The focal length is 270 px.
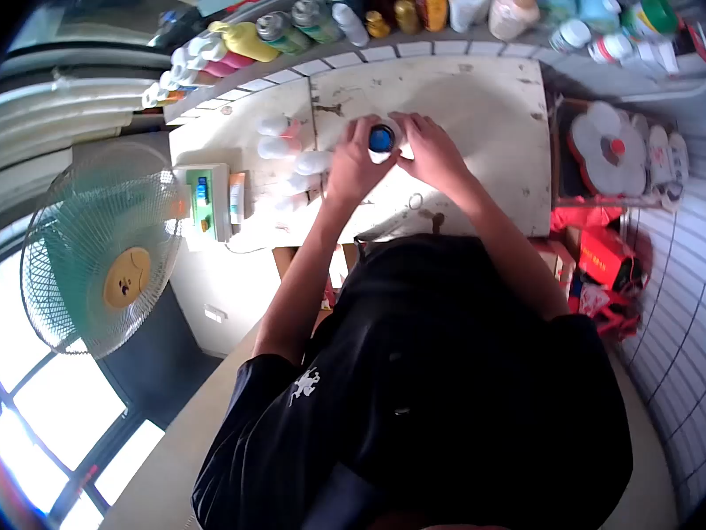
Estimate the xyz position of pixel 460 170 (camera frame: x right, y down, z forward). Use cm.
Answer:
(15.5, -13.6, 35.5)

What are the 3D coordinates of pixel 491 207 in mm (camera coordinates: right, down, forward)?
(193, -80, 339)

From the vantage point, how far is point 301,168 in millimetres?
456

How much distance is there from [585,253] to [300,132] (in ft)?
3.90

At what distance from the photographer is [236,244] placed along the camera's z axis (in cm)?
105.9

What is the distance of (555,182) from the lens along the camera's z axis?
21.43 inches

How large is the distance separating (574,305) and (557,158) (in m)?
0.97

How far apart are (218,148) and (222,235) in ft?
0.75

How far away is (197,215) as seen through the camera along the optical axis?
2.044ft

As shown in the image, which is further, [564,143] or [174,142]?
[174,142]

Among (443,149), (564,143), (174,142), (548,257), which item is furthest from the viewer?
(548,257)

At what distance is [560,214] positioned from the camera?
0.93 metres

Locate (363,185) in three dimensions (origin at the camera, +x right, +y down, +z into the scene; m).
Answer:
(0.015, -0.115, 0.381)

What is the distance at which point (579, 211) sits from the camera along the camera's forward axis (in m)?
0.89

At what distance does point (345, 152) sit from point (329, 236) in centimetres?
12.5

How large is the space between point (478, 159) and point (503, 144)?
6.3 centimetres

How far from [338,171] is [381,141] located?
0.251 feet

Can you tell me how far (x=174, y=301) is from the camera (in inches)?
76.41

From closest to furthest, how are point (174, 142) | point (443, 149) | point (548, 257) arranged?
point (443, 149)
point (174, 142)
point (548, 257)

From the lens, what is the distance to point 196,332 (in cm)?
204.5

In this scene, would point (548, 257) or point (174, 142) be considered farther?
point (548, 257)

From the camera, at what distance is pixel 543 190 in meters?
0.45

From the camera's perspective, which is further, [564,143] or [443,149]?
[564,143]
